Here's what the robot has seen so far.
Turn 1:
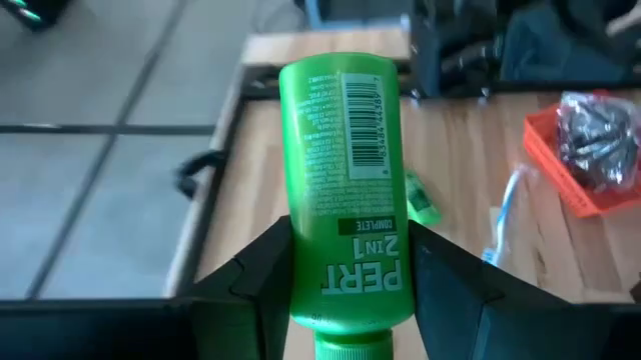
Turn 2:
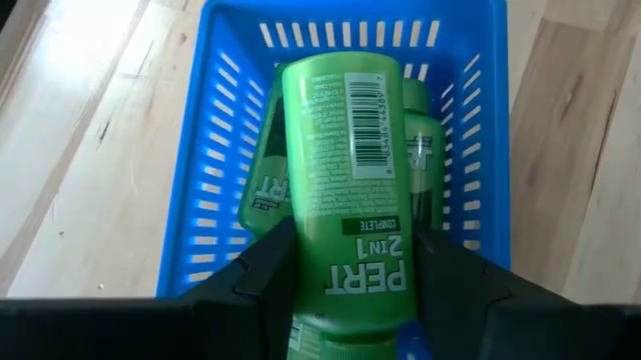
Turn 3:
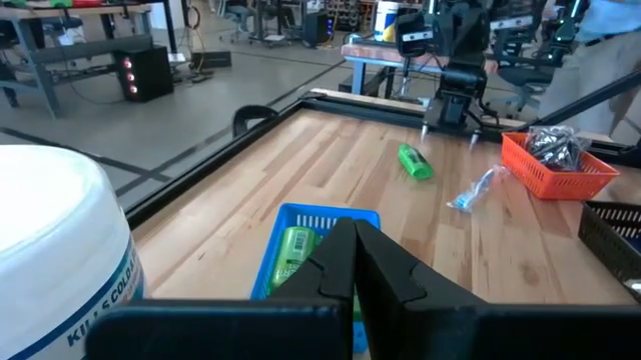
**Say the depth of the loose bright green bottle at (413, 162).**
Approximately 562 millimeters.

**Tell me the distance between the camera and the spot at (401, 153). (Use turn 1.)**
About 96 millimeters.

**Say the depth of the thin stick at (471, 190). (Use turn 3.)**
Around 532 millimeters.

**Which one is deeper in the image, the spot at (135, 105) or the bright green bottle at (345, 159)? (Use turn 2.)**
Probably the spot at (135, 105).

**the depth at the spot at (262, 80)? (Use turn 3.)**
4436 millimeters.

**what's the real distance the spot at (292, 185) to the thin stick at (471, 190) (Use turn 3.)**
293 millimeters

